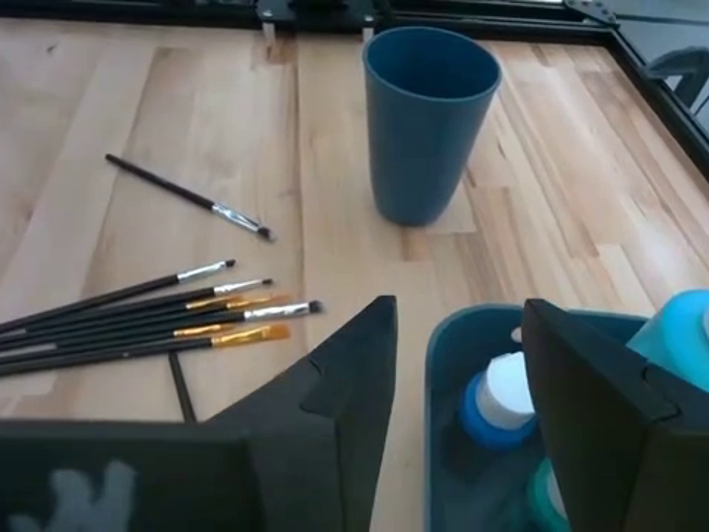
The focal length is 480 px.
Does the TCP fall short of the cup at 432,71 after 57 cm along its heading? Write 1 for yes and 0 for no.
0

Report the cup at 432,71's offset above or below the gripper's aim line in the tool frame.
up 6.7 cm

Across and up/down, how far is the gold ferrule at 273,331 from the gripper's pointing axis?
left 10.5 cm and down 8.8 cm

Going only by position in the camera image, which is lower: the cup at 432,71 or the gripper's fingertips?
the gripper's fingertips

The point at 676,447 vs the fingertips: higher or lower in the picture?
lower

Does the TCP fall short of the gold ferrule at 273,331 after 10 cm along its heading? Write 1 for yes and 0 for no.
1

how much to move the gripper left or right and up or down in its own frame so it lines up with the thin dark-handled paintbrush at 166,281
left 17.9 cm and down 6.2 cm

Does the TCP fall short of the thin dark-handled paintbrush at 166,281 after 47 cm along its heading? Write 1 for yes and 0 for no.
0

